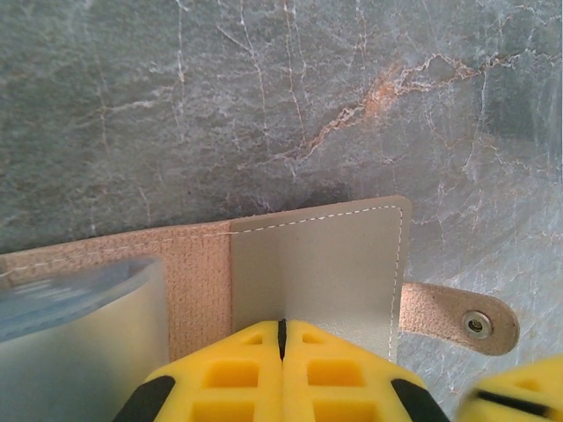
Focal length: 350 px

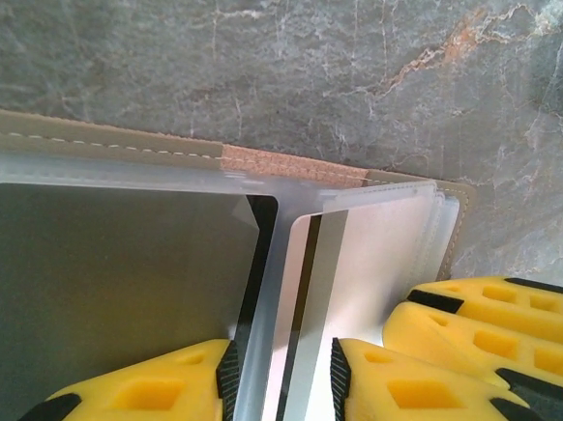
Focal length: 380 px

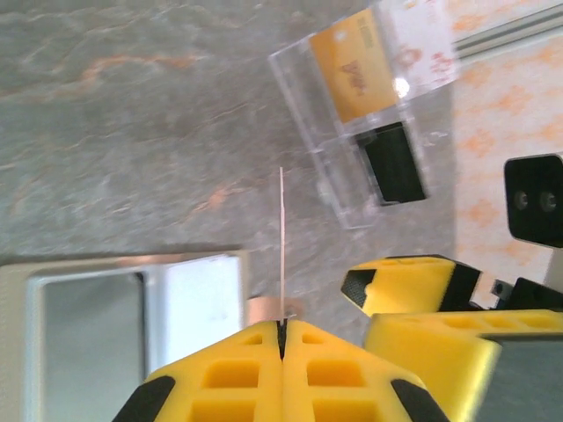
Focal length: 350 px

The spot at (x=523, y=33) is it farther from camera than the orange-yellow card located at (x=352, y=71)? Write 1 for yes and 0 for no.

1

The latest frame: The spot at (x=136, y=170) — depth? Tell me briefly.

I'd say 21.9 centimetres.

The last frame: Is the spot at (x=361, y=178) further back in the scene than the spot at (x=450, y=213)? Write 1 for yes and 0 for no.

0

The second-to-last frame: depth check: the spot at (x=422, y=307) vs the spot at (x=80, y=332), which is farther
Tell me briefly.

That's the spot at (x=422, y=307).

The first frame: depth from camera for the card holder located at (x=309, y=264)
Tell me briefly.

Somewhere near 9.5 centimetres.

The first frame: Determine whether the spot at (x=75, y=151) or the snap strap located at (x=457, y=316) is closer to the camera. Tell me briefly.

The spot at (x=75, y=151) is closest.

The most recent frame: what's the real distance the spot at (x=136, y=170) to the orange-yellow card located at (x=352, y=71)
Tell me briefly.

My estimate is 21.2 centimetres.

